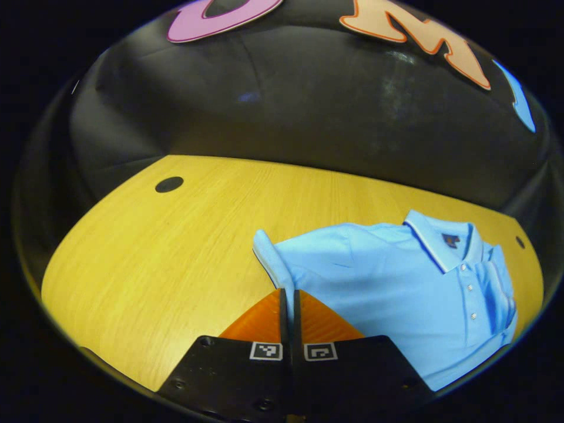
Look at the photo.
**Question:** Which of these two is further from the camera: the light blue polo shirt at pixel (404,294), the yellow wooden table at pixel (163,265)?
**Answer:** The yellow wooden table is more distant.

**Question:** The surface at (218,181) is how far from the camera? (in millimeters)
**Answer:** I'd estimate 289 mm.

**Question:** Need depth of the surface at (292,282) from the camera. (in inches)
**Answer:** Looks like 5.7 in.

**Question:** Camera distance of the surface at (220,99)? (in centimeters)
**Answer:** Somewhere near 26.3 cm.

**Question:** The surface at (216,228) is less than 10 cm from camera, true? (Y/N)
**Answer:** N

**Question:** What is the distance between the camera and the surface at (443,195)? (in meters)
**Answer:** Roughly 0.294 m.

